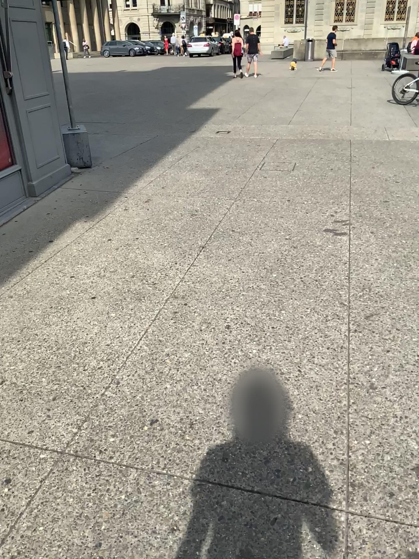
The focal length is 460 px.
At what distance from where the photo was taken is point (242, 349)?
2496 millimetres

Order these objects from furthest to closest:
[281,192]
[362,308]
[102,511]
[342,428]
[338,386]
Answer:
[281,192] → [362,308] → [338,386] → [342,428] → [102,511]

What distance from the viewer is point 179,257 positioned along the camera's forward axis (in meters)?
3.53

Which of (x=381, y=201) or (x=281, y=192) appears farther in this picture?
(x=281, y=192)

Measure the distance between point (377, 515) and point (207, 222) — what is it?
9.50ft

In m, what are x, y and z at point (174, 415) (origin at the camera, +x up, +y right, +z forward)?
(-0.63, -0.15, 2.08)

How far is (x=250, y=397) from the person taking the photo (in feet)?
7.09

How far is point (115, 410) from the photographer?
6.91 ft

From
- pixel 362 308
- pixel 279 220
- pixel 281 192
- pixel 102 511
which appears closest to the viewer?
pixel 102 511

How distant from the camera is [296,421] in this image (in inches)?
79.2

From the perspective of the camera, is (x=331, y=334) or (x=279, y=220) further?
(x=279, y=220)

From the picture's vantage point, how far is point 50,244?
3.86 metres

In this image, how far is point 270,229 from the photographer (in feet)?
13.0

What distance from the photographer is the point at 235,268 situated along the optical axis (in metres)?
3.34

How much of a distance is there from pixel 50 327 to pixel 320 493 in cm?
177

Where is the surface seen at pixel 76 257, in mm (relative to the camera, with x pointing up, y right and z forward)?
(122, -1026, 3602)

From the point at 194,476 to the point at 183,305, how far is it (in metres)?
1.27

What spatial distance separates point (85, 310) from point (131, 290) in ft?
1.13

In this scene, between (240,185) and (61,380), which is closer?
(61,380)

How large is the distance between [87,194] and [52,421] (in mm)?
3332

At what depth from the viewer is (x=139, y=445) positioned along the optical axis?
75.7 inches

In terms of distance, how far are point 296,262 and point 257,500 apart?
6.53 feet

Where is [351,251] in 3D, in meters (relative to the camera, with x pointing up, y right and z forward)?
(0.17, 1.08, 3.53)
